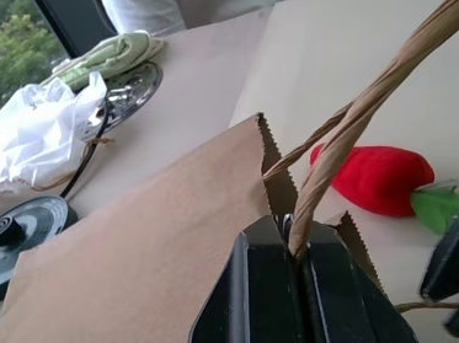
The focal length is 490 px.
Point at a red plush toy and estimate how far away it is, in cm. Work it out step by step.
Location: (379, 177)
Endpoints: (366, 209), (402, 149)
Apparent size = sqrt((402 - 366)**2 + (209 - 149)**2) = 70 px
Actual size ~ 4.3 cm
Distance from the camera = focal length * actual size / apparent size = 490 * 4.3 / 70 = 30.1 cm
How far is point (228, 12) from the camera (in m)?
0.85
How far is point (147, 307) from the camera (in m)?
0.15
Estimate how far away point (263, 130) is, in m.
0.17
